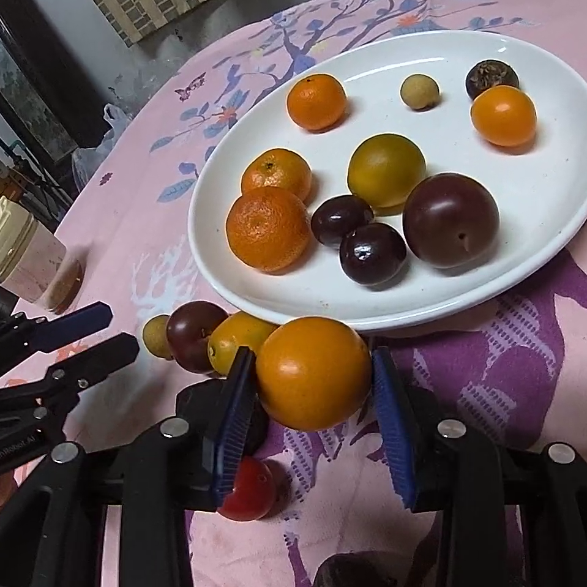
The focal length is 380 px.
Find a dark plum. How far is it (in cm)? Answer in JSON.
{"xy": [337, 216], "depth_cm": 17.8}
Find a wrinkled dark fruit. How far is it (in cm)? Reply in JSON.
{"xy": [487, 75], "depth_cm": 19.9}
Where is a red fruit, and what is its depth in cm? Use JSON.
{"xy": [252, 498], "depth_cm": 12.5}
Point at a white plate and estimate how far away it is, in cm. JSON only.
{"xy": [548, 188], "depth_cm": 15.9}
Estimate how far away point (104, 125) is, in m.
1.38
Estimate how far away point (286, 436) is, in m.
0.16
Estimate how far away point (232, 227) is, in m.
0.20
